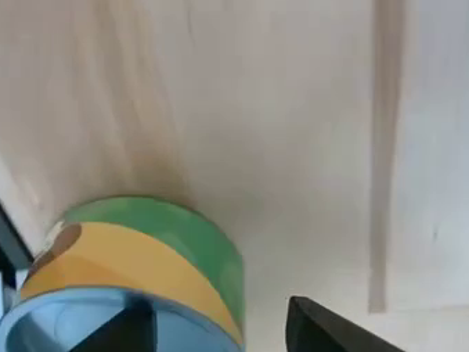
Seen from the wrist camera, the green-and-yellow can is offset from the fingertips by 2.1cm to the left.
Seen from the hand camera, aiming at the green-and-yellow can calls for a shift up.
